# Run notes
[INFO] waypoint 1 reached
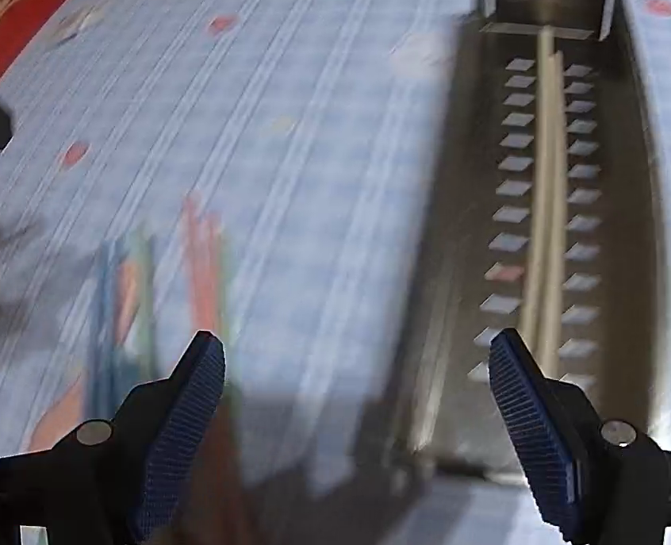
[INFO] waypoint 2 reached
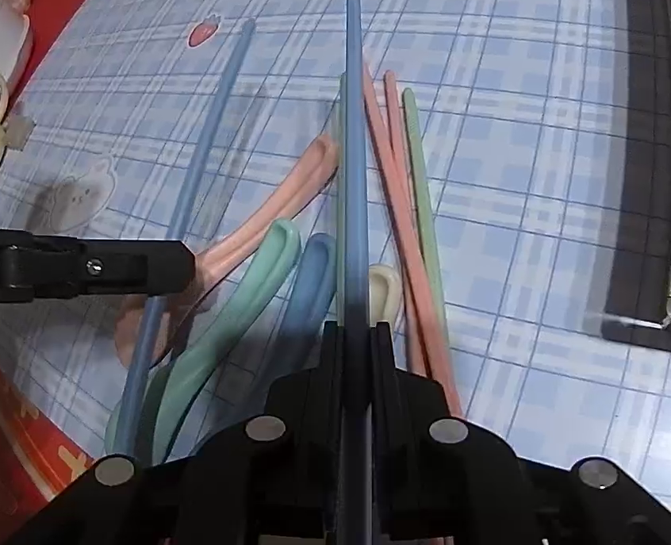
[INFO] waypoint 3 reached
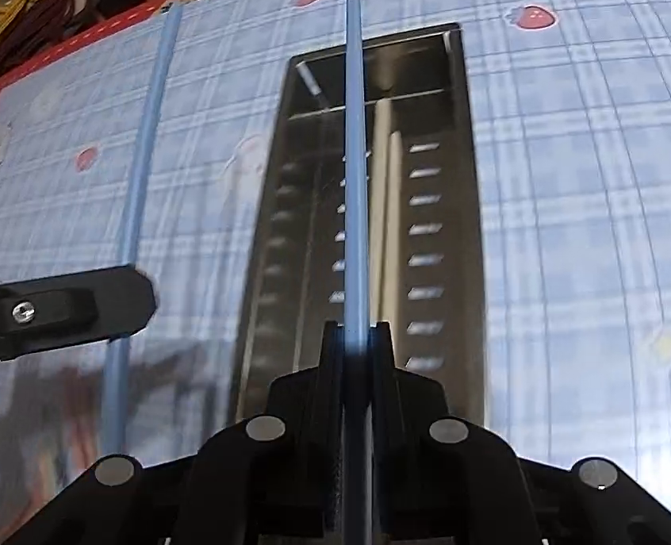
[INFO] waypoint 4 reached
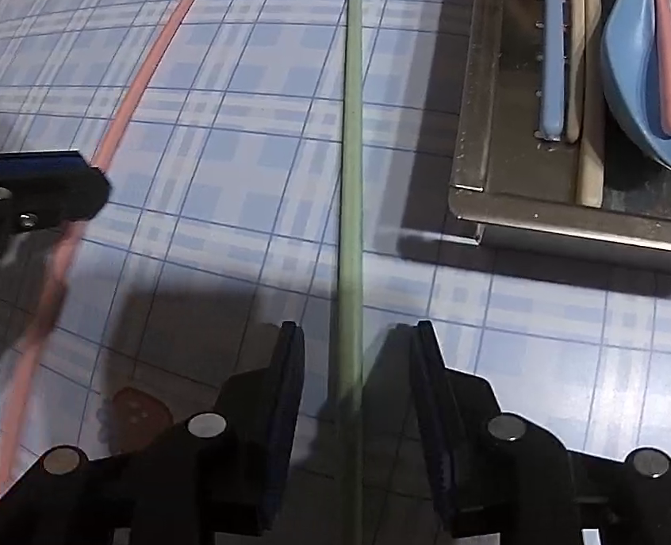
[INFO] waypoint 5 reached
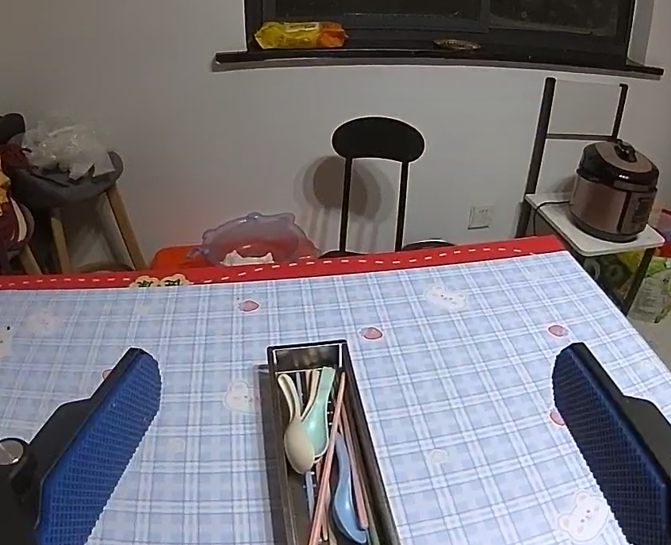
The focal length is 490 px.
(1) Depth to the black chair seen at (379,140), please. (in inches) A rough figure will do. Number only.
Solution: 50
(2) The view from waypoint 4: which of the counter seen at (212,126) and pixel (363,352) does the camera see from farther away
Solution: counter seen at (212,126)
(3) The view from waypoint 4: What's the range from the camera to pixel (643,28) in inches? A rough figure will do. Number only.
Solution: 5
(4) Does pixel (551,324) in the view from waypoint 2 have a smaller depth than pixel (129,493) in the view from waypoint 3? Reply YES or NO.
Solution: NO
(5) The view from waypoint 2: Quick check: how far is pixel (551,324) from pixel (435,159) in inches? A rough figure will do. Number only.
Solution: 3
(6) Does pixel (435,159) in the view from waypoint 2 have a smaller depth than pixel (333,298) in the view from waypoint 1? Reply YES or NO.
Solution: YES
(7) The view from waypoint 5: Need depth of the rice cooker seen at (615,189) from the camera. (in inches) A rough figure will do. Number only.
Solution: 50
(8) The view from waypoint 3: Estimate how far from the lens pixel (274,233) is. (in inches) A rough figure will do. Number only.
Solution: 10
